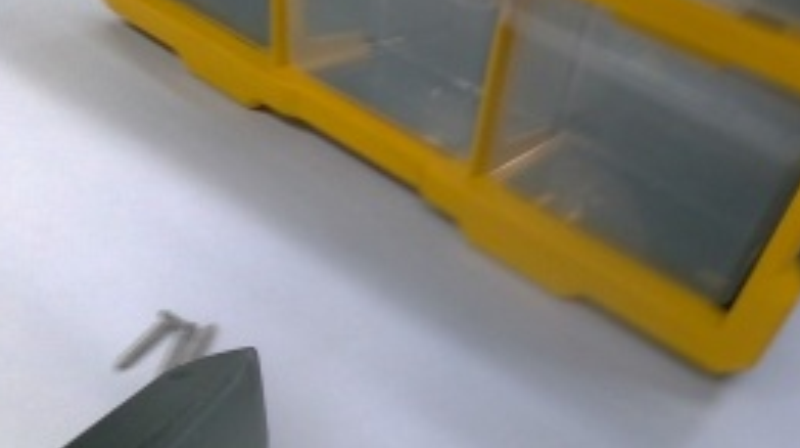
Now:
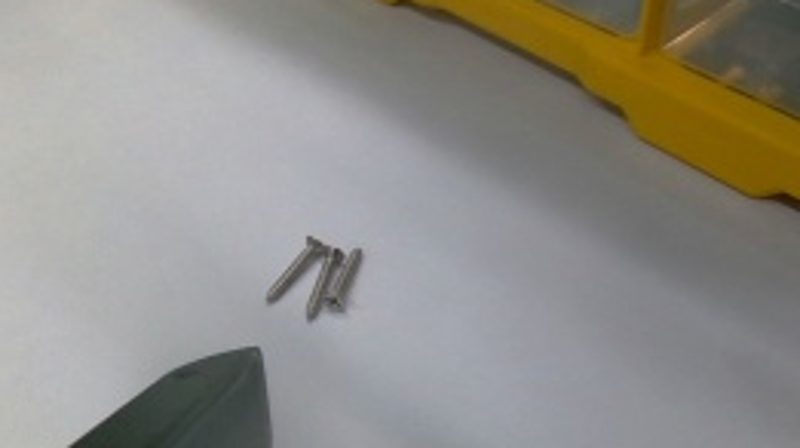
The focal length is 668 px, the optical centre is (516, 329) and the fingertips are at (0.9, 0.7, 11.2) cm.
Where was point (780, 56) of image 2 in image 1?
[584, 188]
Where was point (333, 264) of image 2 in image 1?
[184, 337]
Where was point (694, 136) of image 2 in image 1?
[514, 246]
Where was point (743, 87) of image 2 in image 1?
[553, 209]
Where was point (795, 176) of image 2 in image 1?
[593, 282]
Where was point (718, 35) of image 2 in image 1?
[536, 166]
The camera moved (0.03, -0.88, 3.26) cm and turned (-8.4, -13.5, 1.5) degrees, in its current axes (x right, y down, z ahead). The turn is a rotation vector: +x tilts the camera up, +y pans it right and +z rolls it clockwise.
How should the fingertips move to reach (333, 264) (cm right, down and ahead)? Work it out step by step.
In image 1: (184, 337)
Lens distortion: small
Without the rotation = (184, 337) rotated by (8.4, 13.5, -1.5) degrees = (360, 248)
Parallax in x = 360 - 333 = 27 px
Pixels from centre = 360 - 516 = -156 px
Depth = (focal length * move right - pixels from centre * move ahead) / parallax = (668 * 0.03 - (-156) * 3.26) / 27 = (20.04 - (-508.56)) / 27 = 528.6 / 27 = 19.6 cm
Right of the camera = (x - centre x) * depth / focal length = (333 - 516) * 19.6 / 668 = -5.4 cm
Down from the camera = (y - centre y) * depth / focal length = (264 - 329) * 19.6 / 668 = -1.9 cm
From the fingertips = (right, down, depth) - fingertips = (-5.4, -1.9, 19.6) - (0.9, 0.7, 11.2) = (-6.3, -2.6, 8.4) cm
Would closing now pinch that exact spot? no
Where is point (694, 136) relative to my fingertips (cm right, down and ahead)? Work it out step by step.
In image 1: (514, 246)
Lens distortion: small
Without the rotation = (514, 246) rotated by (8.4, 13.5, -1.5) degrees = (673, 138)
Parallax in x = 673 - 694 = -21 px
Pixels from centre = 673 - 516 = 157 px
Depth = (focal length * move right - pixels from centre * move ahead) / parallax = (668 * 0.03 - 157 * 3.26) / (-21) = (20.04 - 511.82) / (-21) = -491.78 / (-21) = 23.4 cm
Right of the camera = (x - centre x) * depth / focal length = (694 - 516) * 23.4 / 668 = 6.2 cm
Down from the camera = (y - centre y) * depth / focal length = (136 - 329) * 23.4 / 668 = -6.8 cm
From the fingertips = (right, down, depth) - fingertips = (6.2, -6.8, 23.4) - (0.9, 0.7, 11.2) = (5.3, -7.5, 12.2) cm
Would closing now pinch that exact spot? no
